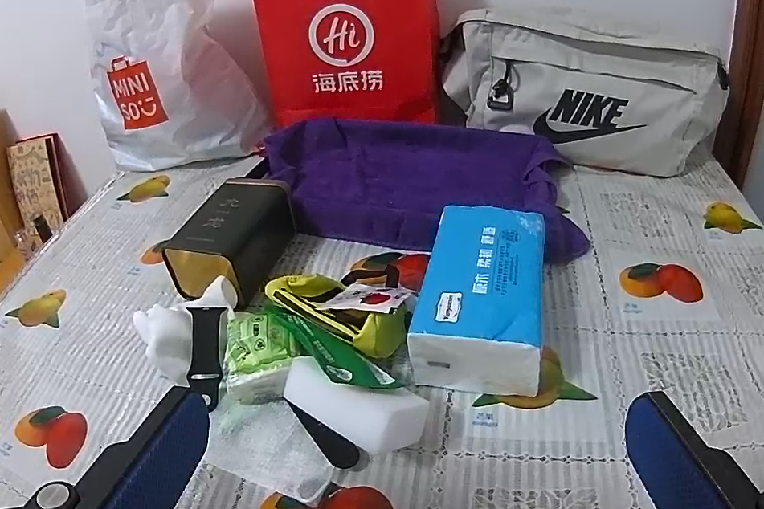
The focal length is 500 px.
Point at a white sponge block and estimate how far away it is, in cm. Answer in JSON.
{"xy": [382, 420], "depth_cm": 28.3}
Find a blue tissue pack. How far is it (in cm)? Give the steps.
Location: (475, 322)
Edges: (419, 296), (541, 302)
Span in the image = √((541 − 419)² + (302 − 296)²) = 122 px
Real span ≈ 8.5 cm
Distance = focal length × real span ÷ span in the image = 500 × 8.5 ÷ 122 = 34.8 cm
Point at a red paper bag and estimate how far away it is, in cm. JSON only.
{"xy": [346, 14], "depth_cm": 57.1}
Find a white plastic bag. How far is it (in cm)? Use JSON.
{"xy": [176, 101], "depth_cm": 56.7}
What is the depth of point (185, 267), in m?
0.410
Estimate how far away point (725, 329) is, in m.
0.367
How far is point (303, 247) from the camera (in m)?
0.490
